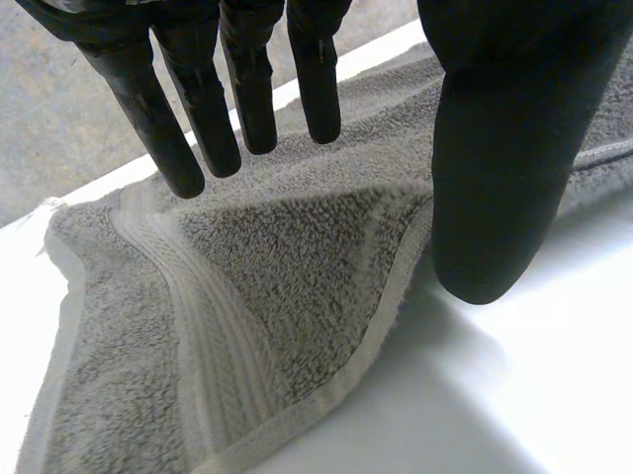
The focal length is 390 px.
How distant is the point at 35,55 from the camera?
1.676 feet

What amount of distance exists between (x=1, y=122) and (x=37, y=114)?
44 mm

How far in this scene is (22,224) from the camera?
1.747 feet

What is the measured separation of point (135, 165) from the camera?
0.582m

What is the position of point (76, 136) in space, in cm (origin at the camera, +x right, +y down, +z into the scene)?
(-35.2, -15.2, 56.3)

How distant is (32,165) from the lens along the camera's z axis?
1.815 ft

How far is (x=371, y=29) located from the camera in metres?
0.688

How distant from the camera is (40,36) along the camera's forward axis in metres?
0.506

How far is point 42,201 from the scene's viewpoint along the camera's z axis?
574 mm

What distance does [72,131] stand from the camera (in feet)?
1.832

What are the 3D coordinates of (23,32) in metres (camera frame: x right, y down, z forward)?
(-0.380, -0.270, 0.498)

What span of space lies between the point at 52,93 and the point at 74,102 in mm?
27

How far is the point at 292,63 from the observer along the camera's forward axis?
654 mm

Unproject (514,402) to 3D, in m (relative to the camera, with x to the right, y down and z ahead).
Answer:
(0.090, 0.074, 0.175)
